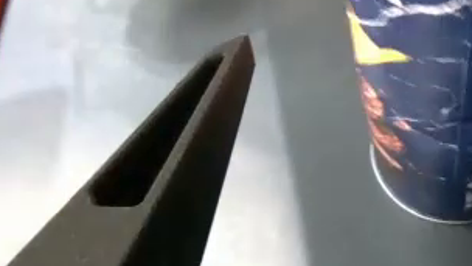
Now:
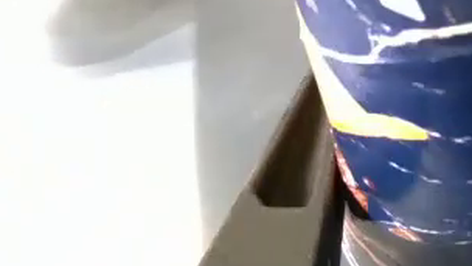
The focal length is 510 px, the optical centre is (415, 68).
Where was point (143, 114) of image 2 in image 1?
hidden
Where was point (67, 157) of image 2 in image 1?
hidden
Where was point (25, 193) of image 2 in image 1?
hidden
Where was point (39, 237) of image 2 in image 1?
hidden
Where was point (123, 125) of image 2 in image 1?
hidden
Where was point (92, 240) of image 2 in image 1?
hidden
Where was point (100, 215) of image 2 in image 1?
hidden
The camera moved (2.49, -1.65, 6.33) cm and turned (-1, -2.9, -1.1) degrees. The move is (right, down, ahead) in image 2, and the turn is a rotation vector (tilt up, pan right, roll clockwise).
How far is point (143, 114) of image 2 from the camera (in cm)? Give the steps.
Same point in image 1: hidden, so can't triangulate
Estimated depth ~ 19.8 cm
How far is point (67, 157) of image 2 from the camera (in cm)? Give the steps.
Same point in image 1: hidden, so can't triangulate
Estimated depth ~ 18.8 cm
